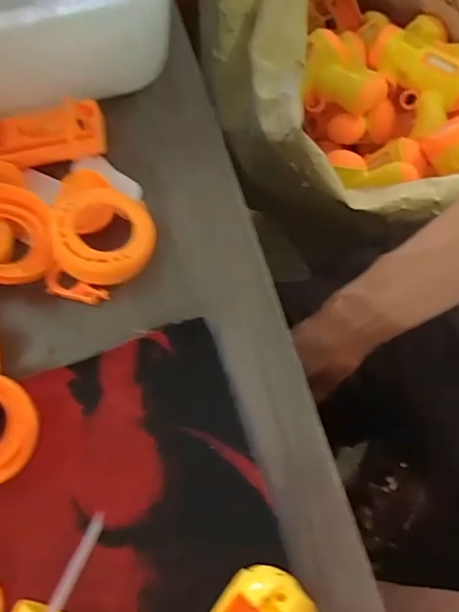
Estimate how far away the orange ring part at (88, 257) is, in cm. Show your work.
Endpoints: (51, 237), (156, 237)
True size ≈ 6.2 cm
Size in the image = 156 - 51 = 105 px
Focal length ≈ 510 px
Distance from the camera = focal length * true size / size in the image = 510 * 6.2 / 105 = 30.1 cm
